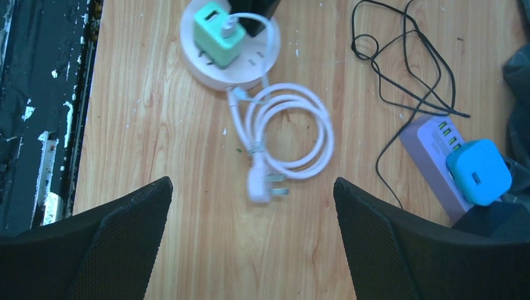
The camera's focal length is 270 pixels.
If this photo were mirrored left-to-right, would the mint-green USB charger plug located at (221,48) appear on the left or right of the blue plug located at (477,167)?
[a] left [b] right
[b]
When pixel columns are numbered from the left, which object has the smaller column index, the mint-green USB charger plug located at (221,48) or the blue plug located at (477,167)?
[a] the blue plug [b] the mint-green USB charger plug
[b]
